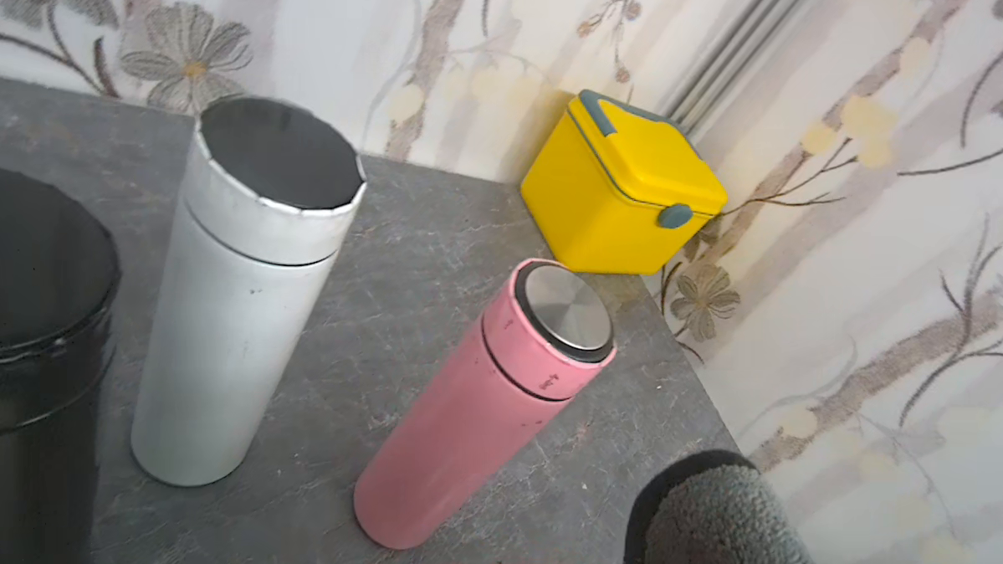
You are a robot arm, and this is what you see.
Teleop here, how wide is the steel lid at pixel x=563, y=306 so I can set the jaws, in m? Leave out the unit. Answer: 0.055
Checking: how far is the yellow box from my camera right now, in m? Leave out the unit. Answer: 0.631
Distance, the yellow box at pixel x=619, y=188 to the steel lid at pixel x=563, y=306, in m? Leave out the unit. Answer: 0.394
